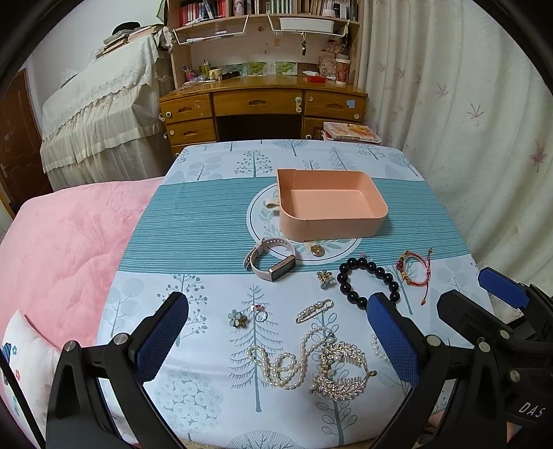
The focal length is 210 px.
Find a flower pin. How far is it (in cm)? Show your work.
Location: (237, 318)
Edges: (227, 316), (248, 323)
Apparent size = √((248 - 227)² + (323 - 316)²) = 22 px
Real size ≈ 2.7 cm
Depth = focal length × real size / apparent size = 210 × 2.7 / 22 = 25.8 cm
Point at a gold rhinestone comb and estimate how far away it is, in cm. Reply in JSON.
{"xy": [342, 371], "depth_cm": 20.0}
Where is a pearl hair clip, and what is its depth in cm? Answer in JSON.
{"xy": [315, 310], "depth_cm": 25.4}
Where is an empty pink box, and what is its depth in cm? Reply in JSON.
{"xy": [328, 204], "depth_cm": 38.0}
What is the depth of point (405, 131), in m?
0.681
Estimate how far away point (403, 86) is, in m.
0.584
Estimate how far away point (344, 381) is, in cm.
19.1
